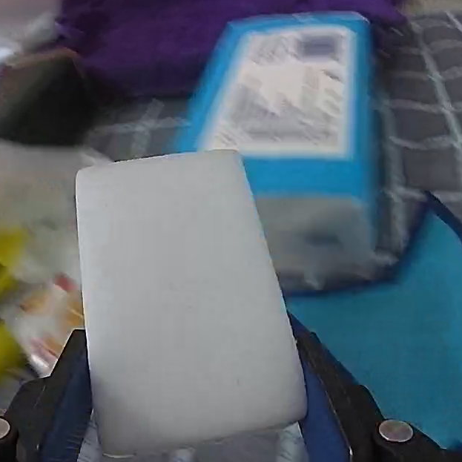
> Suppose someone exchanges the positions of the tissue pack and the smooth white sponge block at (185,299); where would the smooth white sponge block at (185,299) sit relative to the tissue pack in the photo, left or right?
right
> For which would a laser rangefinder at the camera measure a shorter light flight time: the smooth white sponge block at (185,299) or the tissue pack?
the smooth white sponge block
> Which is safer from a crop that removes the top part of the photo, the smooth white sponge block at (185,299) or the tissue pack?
the smooth white sponge block
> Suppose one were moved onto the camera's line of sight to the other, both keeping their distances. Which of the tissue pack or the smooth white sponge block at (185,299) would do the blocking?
the smooth white sponge block
